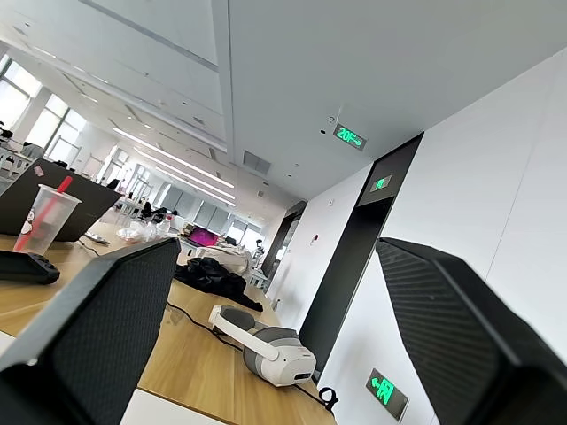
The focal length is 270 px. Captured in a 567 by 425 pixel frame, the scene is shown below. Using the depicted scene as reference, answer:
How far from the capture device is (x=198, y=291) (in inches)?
43.02

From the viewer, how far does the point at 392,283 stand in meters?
0.087

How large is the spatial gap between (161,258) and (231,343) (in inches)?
27.44

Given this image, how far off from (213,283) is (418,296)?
121.6cm

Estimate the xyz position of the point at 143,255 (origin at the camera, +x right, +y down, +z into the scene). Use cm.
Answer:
(-3.9, 0.7, 7.6)

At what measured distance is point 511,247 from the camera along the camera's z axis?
4.095 feet

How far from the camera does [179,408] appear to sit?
375 mm

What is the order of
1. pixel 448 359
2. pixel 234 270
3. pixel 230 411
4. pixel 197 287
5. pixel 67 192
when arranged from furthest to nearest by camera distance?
pixel 234 270
pixel 197 287
pixel 67 192
pixel 230 411
pixel 448 359

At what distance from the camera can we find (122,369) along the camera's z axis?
0.067m

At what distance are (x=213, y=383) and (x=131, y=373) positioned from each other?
19.22 inches

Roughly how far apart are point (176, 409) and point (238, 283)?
99.4 cm

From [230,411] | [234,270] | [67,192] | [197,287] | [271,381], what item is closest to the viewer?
[230,411]

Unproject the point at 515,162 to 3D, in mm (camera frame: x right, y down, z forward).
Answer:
(1283, -365, 1471)

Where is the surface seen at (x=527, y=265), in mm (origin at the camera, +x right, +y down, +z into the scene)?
(1046, 153, 1138)

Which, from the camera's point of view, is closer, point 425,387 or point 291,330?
point 425,387

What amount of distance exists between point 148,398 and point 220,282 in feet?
2.910

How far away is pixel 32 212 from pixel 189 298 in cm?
49.1

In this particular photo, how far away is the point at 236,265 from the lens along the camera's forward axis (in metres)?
1.705

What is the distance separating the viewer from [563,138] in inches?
49.77

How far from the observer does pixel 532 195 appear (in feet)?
4.208

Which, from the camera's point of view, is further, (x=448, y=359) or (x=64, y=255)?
(x=64, y=255)

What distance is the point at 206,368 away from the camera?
0.527 m

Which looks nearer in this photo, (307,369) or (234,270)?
(307,369)
